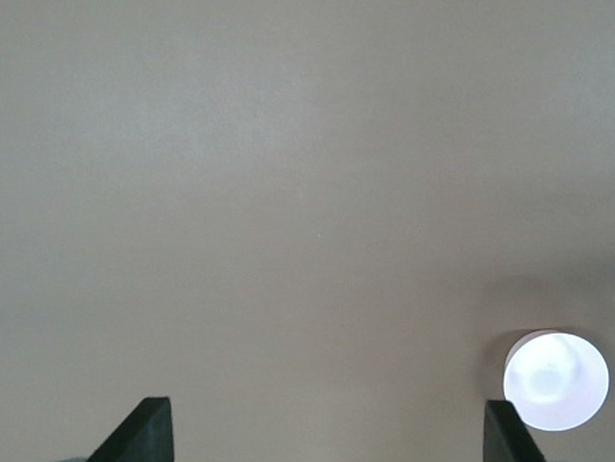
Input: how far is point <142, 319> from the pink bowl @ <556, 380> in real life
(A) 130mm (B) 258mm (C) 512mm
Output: (C)
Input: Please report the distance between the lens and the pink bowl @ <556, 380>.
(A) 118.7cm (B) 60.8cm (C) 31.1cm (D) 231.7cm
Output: (B)
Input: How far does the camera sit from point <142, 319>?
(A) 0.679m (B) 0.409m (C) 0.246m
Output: (A)
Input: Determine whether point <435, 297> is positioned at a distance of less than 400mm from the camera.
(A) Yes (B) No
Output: (B)
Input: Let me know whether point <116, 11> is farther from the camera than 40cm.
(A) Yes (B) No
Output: (A)
